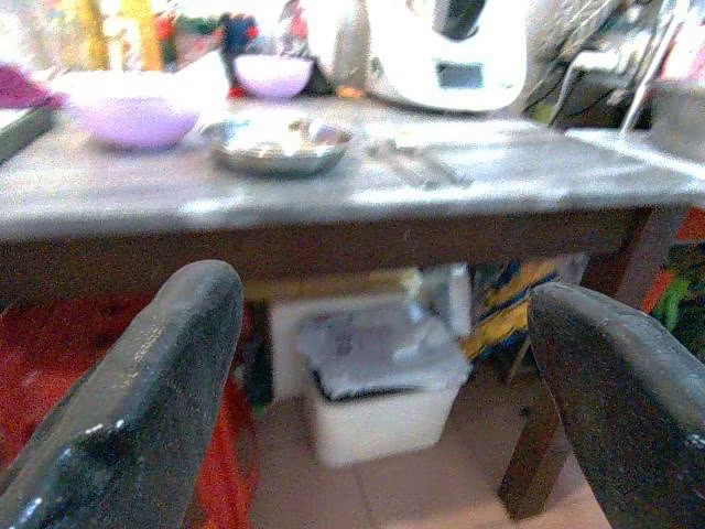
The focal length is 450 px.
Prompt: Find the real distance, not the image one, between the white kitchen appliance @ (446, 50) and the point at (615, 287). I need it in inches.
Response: 19.9 inches

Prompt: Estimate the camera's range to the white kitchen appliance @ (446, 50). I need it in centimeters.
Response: 81.7 centimeters

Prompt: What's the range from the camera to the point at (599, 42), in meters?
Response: 0.938 meters

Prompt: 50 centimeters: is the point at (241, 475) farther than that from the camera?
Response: Yes

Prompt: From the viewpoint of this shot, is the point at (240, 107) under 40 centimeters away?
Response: No

